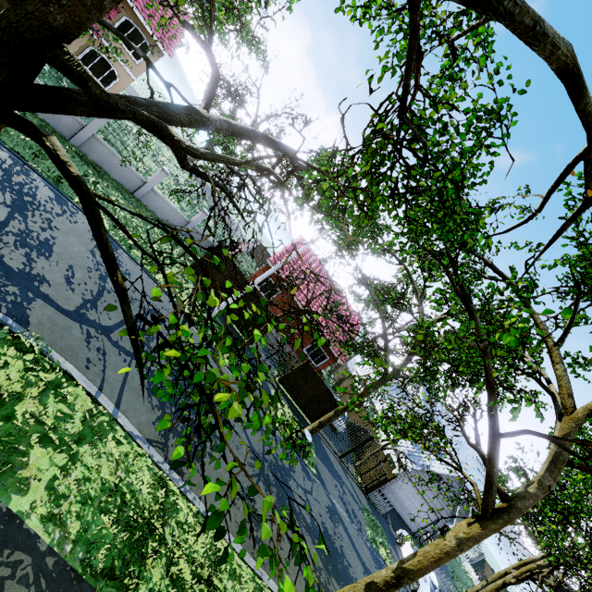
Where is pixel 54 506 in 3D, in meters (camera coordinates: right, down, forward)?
(-4.32, 3.75, 5.28)

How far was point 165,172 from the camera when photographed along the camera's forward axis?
57.0ft

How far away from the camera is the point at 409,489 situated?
76.6 feet

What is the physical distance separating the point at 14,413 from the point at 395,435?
10.3 metres

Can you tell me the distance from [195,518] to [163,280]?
9831 mm

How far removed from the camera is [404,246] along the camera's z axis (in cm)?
589

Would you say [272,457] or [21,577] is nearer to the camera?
[21,577]

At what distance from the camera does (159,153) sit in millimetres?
29844

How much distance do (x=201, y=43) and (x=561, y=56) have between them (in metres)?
4.86

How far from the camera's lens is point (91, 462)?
6332mm

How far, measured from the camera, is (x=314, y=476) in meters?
16.0

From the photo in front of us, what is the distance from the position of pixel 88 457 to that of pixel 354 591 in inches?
282

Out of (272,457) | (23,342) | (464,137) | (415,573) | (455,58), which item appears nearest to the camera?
(464,137)

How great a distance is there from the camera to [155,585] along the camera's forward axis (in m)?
5.93

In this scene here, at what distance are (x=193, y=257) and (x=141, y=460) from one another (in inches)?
281

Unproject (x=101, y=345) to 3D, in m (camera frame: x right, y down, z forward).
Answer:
(-5.66, 1.44, 8.60)

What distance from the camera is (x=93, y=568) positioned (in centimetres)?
523

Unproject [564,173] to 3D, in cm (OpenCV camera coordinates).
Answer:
(437, -199, 482)

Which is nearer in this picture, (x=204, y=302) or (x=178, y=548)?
(x=204, y=302)

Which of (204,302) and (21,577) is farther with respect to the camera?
(21,577)

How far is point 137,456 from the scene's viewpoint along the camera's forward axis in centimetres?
736

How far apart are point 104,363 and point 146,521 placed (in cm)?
409

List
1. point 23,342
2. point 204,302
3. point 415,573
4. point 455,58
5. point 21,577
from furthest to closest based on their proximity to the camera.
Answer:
point 415,573, point 23,342, point 455,58, point 21,577, point 204,302
